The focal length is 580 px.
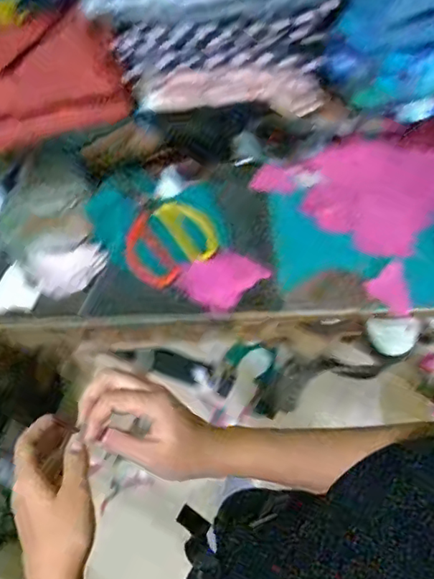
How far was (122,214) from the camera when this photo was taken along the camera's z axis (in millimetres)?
839

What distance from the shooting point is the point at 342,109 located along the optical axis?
65.0 cm

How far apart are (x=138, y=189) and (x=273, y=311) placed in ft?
0.863

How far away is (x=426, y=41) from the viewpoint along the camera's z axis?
0.621 meters

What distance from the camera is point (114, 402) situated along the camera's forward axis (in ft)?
1.385

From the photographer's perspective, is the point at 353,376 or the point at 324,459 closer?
the point at 324,459

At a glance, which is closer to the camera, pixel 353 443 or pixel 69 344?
pixel 353 443

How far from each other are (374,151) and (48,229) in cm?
50.4

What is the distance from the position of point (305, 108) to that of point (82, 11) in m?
0.239

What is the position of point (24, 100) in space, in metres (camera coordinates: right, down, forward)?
(-0.186, -0.177, 0.572)

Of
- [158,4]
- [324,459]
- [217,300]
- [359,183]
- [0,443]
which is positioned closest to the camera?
[324,459]

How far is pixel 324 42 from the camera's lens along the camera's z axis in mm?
608

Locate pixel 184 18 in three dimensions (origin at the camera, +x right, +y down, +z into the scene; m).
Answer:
(-0.033, -0.239, 0.571)

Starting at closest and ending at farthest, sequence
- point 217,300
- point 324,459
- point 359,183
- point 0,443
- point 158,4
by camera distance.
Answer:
point 324,459
point 158,4
point 217,300
point 359,183
point 0,443

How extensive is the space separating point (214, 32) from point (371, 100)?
0.581 feet

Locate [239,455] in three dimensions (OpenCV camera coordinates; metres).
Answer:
(0.018, 0.131, 0.443)

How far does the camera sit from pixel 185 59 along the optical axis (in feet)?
1.939

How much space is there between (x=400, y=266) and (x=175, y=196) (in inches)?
13.71

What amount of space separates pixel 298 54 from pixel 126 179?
1.101 feet

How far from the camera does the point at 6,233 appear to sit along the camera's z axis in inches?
33.13

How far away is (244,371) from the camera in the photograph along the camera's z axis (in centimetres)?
141.6

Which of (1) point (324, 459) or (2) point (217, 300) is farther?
(2) point (217, 300)

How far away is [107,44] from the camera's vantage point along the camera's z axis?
569 millimetres
